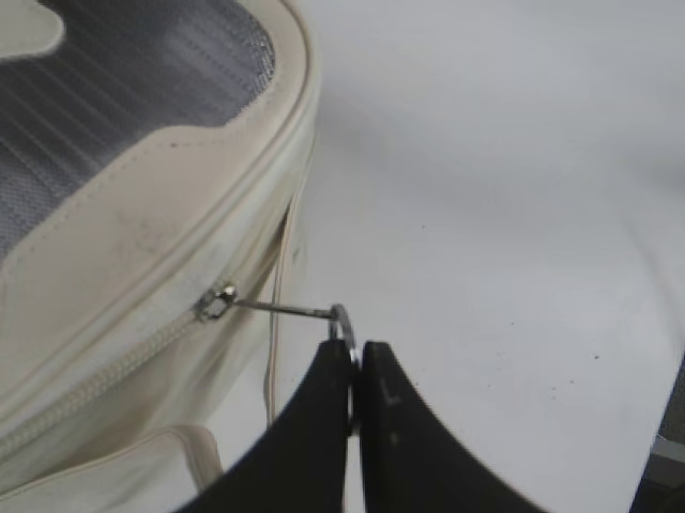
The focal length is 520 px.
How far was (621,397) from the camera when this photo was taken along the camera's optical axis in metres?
0.254

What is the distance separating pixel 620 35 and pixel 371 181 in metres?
0.204

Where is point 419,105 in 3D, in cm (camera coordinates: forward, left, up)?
(32.2, -4.7, 8.2)

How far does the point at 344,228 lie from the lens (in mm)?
284

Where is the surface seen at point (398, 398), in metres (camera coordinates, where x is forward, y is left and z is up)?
(0.092, -0.010, -0.028)

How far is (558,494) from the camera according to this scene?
0.767 ft

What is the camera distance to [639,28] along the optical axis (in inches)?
14.06

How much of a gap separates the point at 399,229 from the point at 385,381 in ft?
0.632

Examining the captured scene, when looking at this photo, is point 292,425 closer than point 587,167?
Yes

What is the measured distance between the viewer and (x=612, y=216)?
29.6 centimetres

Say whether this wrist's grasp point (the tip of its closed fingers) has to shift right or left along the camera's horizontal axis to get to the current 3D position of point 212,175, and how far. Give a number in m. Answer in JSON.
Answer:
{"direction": "left", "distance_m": 0.036}

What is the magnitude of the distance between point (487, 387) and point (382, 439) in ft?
0.617

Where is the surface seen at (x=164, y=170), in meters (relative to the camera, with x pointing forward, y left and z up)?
(0.135, 0.045, 0.017)

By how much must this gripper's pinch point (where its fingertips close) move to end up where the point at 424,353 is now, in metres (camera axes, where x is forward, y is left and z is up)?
(0.137, -0.038, -0.024)

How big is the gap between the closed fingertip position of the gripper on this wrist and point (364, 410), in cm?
1.8

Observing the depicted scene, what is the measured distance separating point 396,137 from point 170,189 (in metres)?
0.200

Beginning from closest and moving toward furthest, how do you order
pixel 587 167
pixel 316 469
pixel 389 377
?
pixel 316 469, pixel 389 377, pixel 587 167

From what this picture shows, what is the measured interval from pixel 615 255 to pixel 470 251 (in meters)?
0.079

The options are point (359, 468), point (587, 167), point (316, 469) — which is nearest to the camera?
point (316, 469)

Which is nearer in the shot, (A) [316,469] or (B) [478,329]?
(A) [316,469]

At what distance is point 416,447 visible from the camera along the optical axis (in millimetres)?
77

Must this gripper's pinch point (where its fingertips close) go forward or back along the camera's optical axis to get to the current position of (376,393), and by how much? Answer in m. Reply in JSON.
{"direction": "back", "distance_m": 0.027}

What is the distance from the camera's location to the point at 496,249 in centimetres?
28.4

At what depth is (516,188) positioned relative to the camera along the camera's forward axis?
0.986ft

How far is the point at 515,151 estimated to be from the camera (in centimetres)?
31.1

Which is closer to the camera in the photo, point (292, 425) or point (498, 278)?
point (292, 425)

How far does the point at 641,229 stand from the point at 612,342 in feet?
0.231
